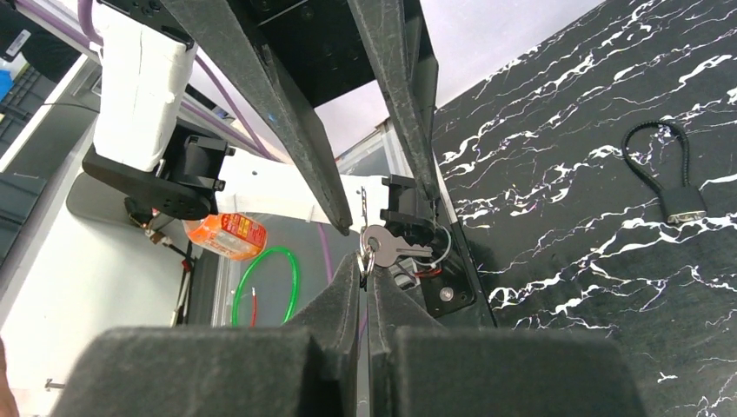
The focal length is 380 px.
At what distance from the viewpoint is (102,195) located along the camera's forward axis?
7.118 ft

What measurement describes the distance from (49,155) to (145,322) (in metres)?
1.76

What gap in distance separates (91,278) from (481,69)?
7.406ft

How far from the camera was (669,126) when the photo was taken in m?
0.44

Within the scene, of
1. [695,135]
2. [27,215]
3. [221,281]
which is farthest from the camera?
[27,215]

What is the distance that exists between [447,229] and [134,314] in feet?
7.38

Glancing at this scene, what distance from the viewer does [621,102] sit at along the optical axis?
491 millimetres

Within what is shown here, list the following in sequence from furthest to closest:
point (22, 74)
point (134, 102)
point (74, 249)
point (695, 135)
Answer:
point (74, 249), point (22, 74), point (695, 135), point (134, 102)

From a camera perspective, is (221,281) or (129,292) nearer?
(221,281)

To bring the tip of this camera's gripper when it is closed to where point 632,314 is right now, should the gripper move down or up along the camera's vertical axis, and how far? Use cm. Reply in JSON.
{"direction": "down", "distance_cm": 8.5}

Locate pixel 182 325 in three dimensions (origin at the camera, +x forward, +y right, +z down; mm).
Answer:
(2344, -1171, 708)

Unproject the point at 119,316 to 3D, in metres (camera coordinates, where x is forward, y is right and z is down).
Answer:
(2.077, -1.390, 0.581)

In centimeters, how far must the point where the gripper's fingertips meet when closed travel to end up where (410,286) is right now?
42.6

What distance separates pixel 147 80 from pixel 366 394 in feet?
0.98

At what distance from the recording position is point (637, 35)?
51.9cm

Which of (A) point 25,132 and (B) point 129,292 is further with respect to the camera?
(B) point 129,292

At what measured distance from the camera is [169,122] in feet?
1.10

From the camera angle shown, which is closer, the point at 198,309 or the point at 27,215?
the point at 27,215

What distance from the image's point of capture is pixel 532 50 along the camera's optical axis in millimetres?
624

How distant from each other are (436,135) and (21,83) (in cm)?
205.3

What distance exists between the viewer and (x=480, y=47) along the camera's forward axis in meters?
0.66

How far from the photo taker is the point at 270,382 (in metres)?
0.03

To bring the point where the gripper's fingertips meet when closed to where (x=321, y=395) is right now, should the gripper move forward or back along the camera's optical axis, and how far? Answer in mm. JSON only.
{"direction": "back", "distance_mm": 102}

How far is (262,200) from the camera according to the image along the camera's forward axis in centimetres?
42.4

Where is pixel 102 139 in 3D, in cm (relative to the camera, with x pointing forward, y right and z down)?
(34.2, -24.5, -6.7)

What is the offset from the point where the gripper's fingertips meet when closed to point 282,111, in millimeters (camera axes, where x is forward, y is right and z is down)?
(-17, -28, -54)

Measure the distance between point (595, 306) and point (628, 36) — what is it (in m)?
0.39
